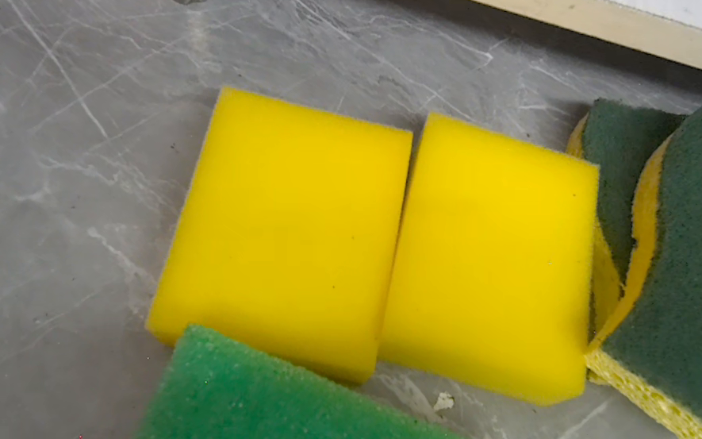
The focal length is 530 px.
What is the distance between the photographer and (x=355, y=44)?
0.25 meters

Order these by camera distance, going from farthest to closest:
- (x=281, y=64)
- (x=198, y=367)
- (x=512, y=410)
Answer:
(x=281, y=64)
(x=512, y=410)
(x=198, y=367)

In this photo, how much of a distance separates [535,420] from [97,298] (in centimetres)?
16.1

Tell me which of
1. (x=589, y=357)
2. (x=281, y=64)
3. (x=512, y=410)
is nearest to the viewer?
(x=589, y=357)

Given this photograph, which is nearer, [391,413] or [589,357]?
[391,413]

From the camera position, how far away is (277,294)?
173 mm

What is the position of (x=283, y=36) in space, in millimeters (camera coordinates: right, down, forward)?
(-28, -75, 245)

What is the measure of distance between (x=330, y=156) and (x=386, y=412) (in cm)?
8.6

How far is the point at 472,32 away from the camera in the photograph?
25.8cm

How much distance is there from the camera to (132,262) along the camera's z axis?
0.20 meters

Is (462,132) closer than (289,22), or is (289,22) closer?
(462,132)

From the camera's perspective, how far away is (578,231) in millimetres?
188

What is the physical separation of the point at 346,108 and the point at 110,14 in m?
0.10

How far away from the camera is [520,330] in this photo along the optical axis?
0.562 ft

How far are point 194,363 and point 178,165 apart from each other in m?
0.09

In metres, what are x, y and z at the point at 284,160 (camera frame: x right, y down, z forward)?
(-0.022, -0.019, 0.191)

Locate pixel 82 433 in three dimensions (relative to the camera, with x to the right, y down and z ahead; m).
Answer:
(-0.084, 0.064, 0.176)

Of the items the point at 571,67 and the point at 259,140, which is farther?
the point at 571,67

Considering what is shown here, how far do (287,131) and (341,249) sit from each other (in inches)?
1.79

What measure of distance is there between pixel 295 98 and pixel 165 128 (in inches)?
2.06

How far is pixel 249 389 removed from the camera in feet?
0.47

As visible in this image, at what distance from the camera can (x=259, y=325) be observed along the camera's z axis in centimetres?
16.8

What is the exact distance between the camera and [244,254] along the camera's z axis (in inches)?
6.95
